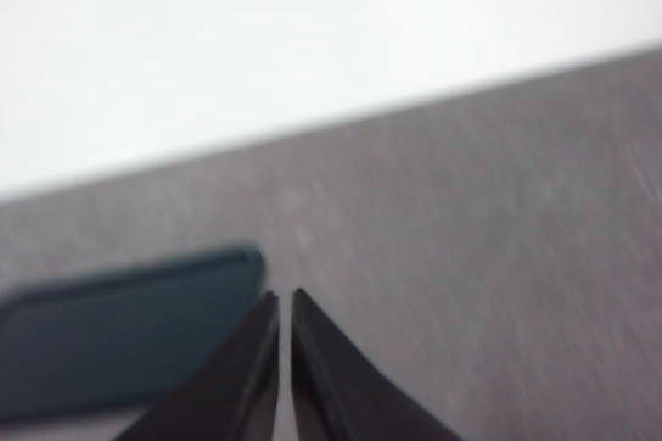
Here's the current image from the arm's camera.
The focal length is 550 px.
With the gripper as reference, the dark tray at 91,338 sits to the left.
